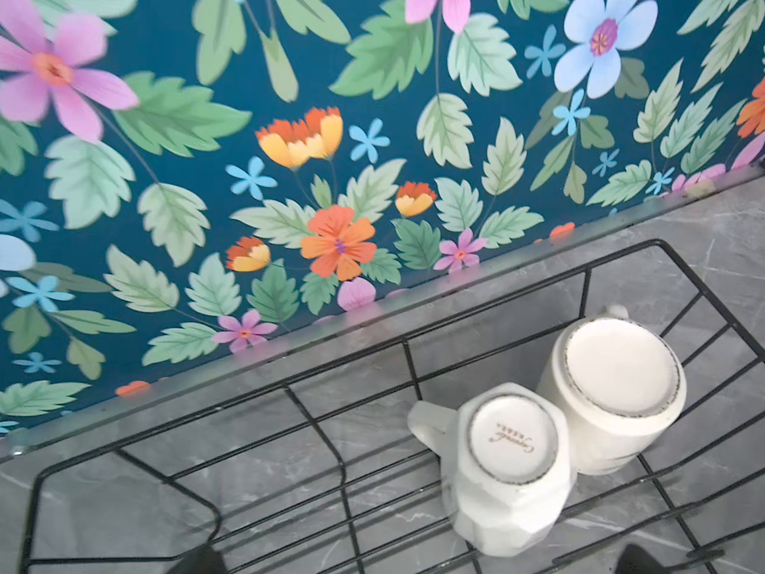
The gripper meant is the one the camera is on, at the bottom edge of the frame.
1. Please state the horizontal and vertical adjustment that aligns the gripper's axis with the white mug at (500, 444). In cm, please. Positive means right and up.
[3.9, -4.9]
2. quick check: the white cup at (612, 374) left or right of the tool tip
right
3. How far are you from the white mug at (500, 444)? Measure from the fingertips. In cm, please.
11.5
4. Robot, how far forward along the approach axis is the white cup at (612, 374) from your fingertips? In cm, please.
15.3
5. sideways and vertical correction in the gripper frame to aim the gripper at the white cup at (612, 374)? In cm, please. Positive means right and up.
[11.9, -4.5]
